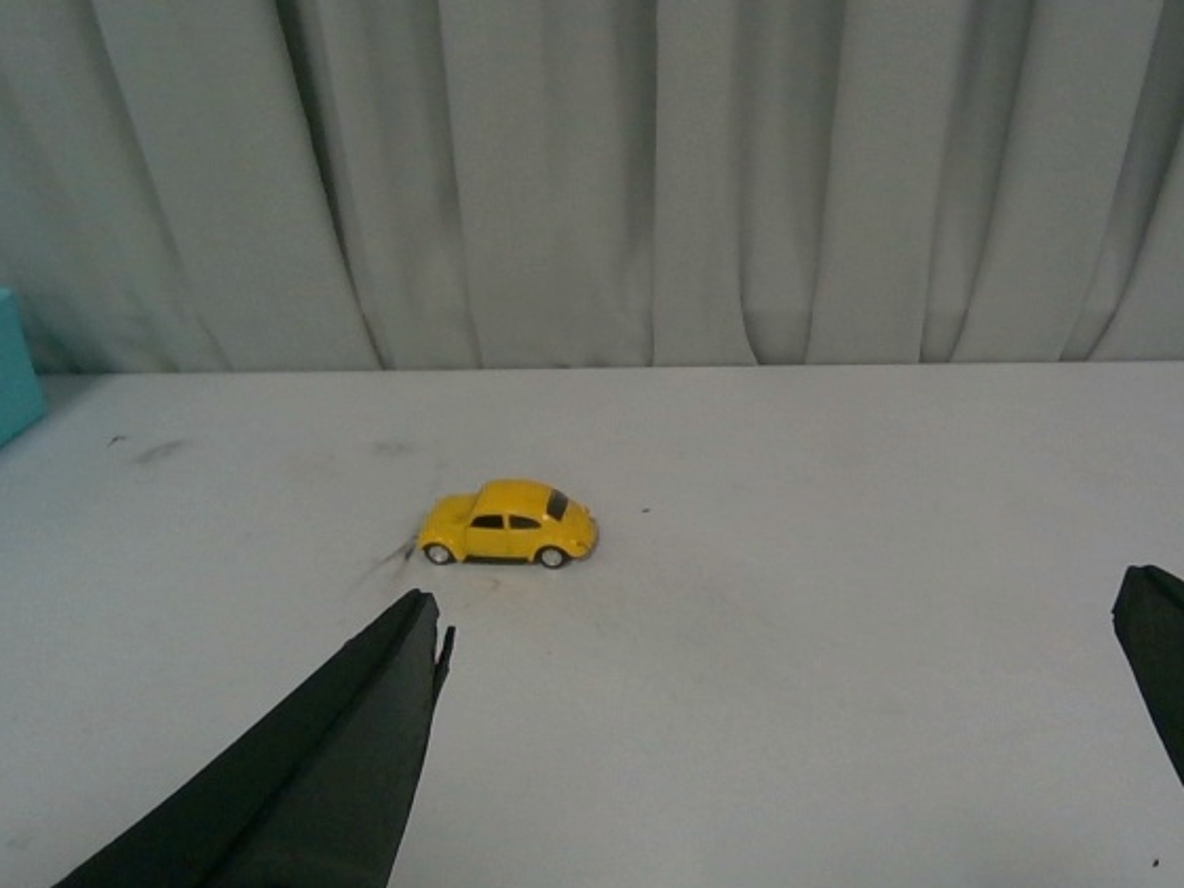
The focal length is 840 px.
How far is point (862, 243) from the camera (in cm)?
60.3
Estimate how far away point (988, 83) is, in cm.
57.0
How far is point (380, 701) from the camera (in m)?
0.083
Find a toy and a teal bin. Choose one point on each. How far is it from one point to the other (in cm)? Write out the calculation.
Toy: at (518, 522), depth: about 45.9 cm
Teal bin: at (22, 395), depth: about 62.7 cm
Offset across the image: about 41.3 cm
Depth offset = 62.7 - 45.9 = 16.8 cm
Distance = sqrt(offset across the image^2 + depth offset^2) = sqrt(41.3^2 + 16.8^2) = 44.6 cm
